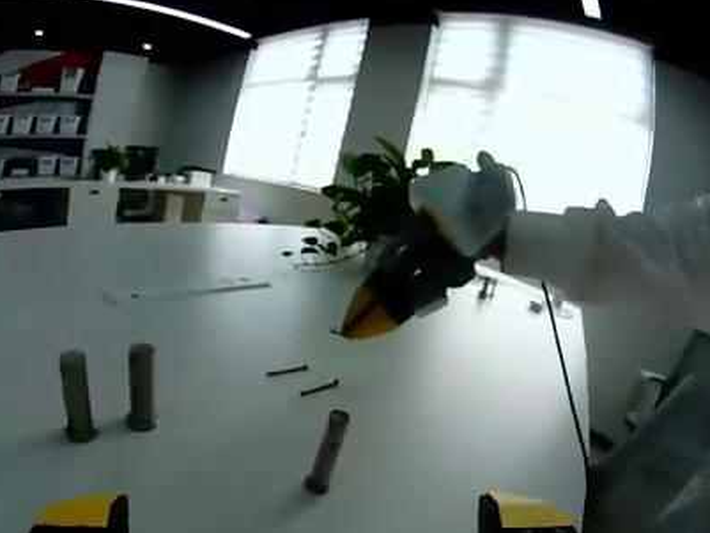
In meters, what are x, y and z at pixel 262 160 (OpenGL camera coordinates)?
(-0.939, 1.163, -3.821)

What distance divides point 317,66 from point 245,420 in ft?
12.46

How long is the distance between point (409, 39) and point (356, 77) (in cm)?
59.5

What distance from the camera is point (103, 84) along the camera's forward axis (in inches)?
154.30

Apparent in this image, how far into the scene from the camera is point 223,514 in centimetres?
17.7

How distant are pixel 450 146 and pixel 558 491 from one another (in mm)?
2666

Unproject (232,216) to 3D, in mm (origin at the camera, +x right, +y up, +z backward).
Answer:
(-1094, 479, -3283)

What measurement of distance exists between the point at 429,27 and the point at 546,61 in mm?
981

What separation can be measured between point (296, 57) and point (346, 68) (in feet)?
2.40

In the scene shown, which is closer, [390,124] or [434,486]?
[434,486]

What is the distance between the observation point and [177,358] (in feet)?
1.10

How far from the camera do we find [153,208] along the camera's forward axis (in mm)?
3769

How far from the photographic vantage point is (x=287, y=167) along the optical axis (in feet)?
11.86

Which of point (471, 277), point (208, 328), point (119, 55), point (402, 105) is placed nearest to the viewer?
point (471, 277)

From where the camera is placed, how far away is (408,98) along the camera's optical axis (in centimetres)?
276.2

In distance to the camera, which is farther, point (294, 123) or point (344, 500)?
point (294, 123)

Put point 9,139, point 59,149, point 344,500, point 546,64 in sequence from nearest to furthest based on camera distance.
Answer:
1. point 344,500
2. point 546,64
3. point 9,139
4. point 59,149

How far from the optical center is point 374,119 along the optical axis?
9.679 ft

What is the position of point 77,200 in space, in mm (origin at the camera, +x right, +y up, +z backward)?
(-2005, 595, -2197)

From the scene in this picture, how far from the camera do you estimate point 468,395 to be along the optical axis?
0.43m

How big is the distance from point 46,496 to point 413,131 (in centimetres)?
296.7

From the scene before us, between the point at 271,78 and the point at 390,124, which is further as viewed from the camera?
the point at 271,78

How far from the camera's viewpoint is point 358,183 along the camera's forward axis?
1.01 meters
